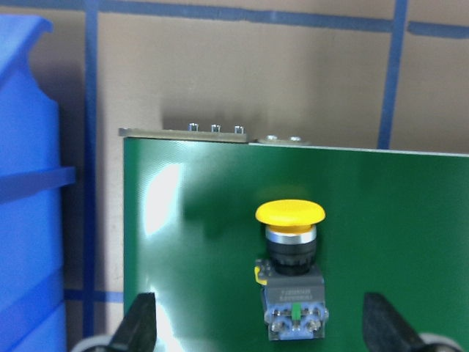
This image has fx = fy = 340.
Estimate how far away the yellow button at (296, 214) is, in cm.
20.9
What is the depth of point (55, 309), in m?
0.280
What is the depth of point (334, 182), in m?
0.214
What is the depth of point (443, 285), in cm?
22.3
